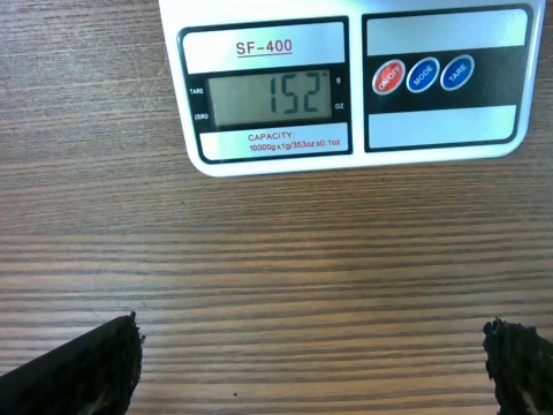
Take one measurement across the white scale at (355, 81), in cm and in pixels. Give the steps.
Real size ≈ 15.2 cm
Opposite edges: (174, 88), (533, 88)
Apparent size = 533 - 174 = 359 px
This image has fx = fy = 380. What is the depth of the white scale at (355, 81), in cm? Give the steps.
Depth = focal length * real size / apparent size = 380 * 15.2 / 359 = 16.1 cm
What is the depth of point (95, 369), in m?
0.077
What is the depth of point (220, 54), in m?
0.150
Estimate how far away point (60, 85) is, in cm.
17.2
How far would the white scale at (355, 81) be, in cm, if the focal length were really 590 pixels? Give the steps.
Depth = focal length * real size / apparent size = 590 * 15.2 / 359 = 25.0 cm
